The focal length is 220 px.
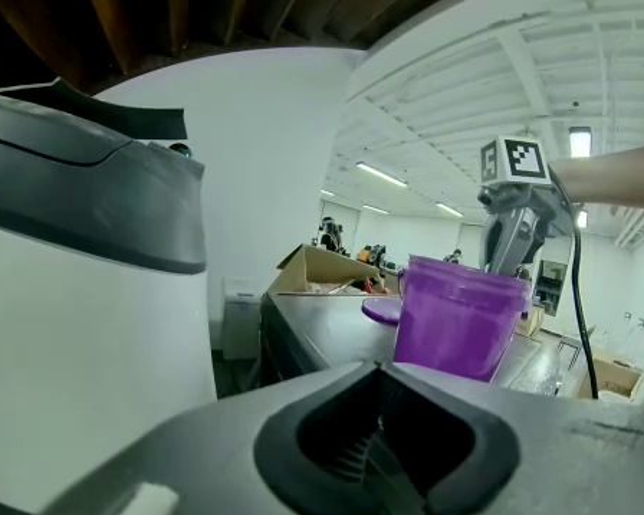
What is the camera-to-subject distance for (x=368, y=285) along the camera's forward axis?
116.3 centimetres

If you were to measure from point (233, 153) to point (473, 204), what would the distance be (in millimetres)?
4809

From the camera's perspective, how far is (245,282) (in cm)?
115.5

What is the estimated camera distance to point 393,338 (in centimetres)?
38.6

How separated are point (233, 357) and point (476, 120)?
2956 mm

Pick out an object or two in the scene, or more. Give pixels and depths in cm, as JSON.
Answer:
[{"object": "tub", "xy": [459, 317], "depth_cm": 18.4}]

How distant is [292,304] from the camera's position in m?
0.49

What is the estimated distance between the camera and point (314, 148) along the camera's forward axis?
1.46m

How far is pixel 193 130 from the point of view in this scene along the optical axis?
1059 mm

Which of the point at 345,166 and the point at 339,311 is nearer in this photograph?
the point at 339,311

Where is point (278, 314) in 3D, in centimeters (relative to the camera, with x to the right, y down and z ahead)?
(-8.9, 11.3, 43.6)

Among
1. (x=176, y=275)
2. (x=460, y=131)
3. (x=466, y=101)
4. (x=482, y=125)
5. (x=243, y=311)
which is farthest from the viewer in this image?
(x=460, y=131)

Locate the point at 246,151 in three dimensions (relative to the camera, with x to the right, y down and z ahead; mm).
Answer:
(-471, -624, 1242)

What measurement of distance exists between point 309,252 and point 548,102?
2279 millimetres

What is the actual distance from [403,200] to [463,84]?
3120 millimetres

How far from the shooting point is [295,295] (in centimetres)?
55.5

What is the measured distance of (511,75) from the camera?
3.240 ft

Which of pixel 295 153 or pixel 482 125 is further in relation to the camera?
pixel 482 125
